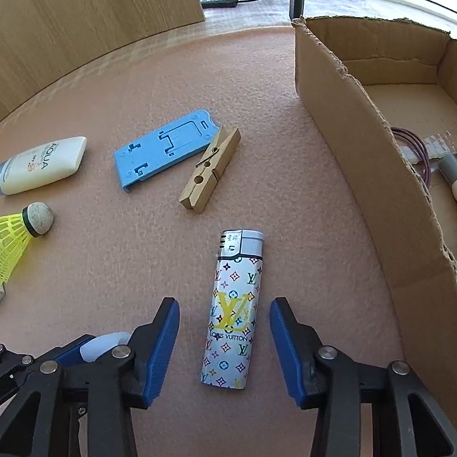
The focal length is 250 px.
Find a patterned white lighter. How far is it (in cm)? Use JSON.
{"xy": [230, 311], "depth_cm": 11.7}
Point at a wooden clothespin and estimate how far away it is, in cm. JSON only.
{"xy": [212, 168], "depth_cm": 14.1}
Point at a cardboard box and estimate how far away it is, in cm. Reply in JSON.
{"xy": [365, 152], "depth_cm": 9.6}
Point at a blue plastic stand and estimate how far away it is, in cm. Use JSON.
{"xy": [165, 152], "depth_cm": 15.9}
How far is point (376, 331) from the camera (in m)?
0.11
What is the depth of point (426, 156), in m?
0.12
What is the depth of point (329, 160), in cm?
14.0
